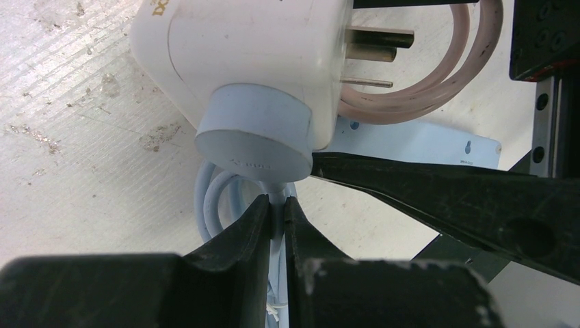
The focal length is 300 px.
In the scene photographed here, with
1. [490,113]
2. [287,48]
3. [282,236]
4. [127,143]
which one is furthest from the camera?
[490,113]

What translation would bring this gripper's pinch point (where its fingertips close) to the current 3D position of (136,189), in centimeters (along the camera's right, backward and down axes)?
(-7.7, -0.9, -0.5)

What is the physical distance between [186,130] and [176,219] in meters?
0.05

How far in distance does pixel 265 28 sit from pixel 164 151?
0.357ft

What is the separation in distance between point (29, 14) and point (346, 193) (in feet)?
0.65

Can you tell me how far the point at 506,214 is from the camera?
0.07m

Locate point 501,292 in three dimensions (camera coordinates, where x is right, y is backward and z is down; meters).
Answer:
(0.271, -0.373, 0.160)

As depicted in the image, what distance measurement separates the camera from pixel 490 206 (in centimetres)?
7.1

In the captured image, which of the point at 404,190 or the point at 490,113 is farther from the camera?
the point at 490,113

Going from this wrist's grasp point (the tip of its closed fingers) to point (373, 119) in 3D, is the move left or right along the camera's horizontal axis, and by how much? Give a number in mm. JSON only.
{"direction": "right", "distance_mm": 48}

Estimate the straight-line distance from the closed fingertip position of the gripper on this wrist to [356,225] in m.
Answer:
0.11

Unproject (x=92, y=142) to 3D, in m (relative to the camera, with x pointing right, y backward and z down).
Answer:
(-0.096, -0.143, -0.012)

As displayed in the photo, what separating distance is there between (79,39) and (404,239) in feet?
0.88

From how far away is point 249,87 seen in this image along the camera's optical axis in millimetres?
79

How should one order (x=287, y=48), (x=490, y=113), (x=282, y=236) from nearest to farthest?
(x=287, y=48), (x=282, y=236), (x=490, y=113)

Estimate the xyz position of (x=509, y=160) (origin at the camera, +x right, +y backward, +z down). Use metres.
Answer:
(0.224, -0.296, -0.007)

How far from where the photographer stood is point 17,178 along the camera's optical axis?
0.14m

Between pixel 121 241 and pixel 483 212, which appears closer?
pixel 483 212

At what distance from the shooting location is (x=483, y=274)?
1.119 feet

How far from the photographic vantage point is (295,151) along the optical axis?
0.259ft

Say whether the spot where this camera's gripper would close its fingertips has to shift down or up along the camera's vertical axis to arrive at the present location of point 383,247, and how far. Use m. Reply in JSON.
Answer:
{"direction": "down", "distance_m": 0.053}

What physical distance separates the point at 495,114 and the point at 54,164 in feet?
1.07

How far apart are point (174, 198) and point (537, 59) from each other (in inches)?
6.92

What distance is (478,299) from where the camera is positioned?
0.03 metres

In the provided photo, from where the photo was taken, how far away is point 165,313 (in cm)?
3.3

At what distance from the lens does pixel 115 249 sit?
16.4cm

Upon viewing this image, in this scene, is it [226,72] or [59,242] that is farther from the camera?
[59,242]
